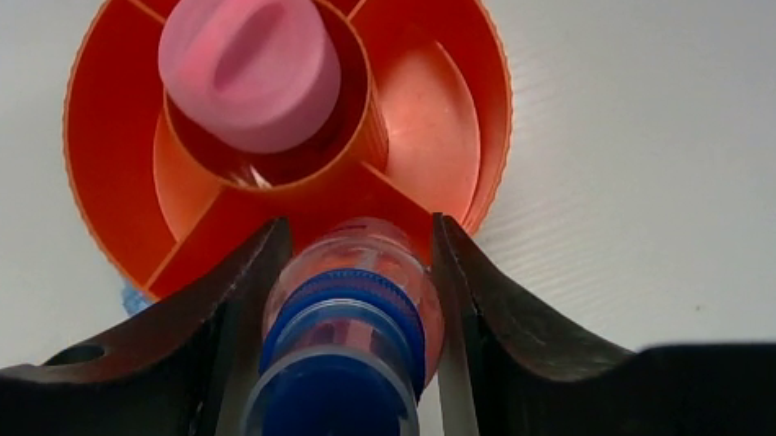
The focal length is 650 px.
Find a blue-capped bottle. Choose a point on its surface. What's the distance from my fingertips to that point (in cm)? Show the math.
Where the fingertips would meet: pixel (361, 235), depth ≈ 14.9 cm
Blue-capped bottle: pixel (340, 384), depth ≈ 8.0 cm
Ahead = object depth - fingertip depth = 8.0 - 14.9 = -6.9 cm
Right of the fingertips ≈ 0.0 cm
Down from the fingertips ≈ 1.0 cm
Total distance = √(ahead² + right² + down²) = √((-6.9)² + 0.0² + 1.0²) = 7.0 cm
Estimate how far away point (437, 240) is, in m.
0.129
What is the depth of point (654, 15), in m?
0.309
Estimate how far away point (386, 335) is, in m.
0.094
